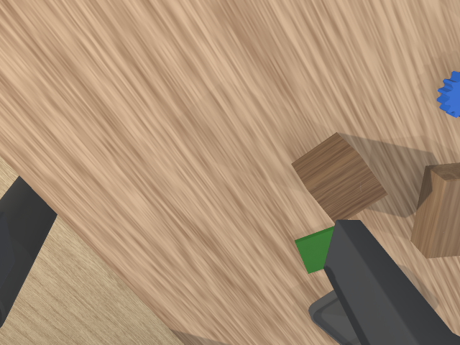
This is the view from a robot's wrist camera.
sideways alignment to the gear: right 245 mm
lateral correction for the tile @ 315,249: right
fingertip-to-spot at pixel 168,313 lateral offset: left 8 mm
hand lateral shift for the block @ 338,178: right 140 mm
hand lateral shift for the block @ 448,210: right 258 mm
